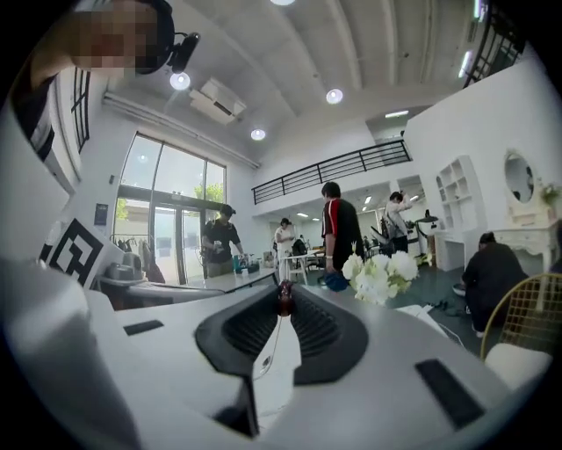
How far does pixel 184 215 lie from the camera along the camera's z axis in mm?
3488

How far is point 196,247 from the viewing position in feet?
11.940

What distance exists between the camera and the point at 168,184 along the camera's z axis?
3.092 metres

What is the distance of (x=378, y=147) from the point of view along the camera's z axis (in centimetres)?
341.1

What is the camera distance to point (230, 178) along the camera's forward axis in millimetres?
4942

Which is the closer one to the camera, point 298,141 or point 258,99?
point 258,99

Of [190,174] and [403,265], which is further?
[190,174]

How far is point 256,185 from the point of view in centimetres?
596.3

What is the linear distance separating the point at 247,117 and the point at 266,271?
18.257 feet

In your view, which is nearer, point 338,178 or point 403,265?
point 403,265

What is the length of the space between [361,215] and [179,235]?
8.727 metres

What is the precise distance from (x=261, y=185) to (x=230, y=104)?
3358mm

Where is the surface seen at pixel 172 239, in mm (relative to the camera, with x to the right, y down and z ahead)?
(-3163, 488, 3065)

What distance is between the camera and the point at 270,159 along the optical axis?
561.4 cm

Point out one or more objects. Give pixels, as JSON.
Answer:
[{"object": "slim spoon", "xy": [266, 361]}]

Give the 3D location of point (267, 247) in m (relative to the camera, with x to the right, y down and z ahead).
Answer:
(-0.827, 1.191, 6.152)

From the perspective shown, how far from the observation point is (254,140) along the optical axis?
556.5cm

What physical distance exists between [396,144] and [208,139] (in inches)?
246.13
